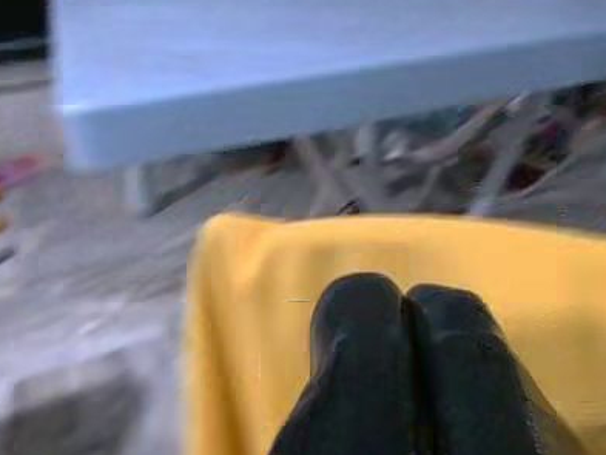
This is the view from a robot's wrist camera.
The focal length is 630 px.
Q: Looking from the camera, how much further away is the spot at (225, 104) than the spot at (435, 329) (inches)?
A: That's about 14.1 in.
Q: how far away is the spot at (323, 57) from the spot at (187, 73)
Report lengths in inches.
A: Close to 4.0 in.
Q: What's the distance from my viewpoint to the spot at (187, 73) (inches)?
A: That's 18.2 in.
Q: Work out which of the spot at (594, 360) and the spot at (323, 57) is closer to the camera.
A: Pretty sure it's the spot at (594, 360).
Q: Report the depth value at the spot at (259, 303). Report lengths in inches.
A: Depth: 5.0 in.
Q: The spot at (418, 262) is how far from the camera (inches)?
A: Maybe 4.7 in.
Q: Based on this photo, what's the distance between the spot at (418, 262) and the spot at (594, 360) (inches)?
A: roughly 1.5 in
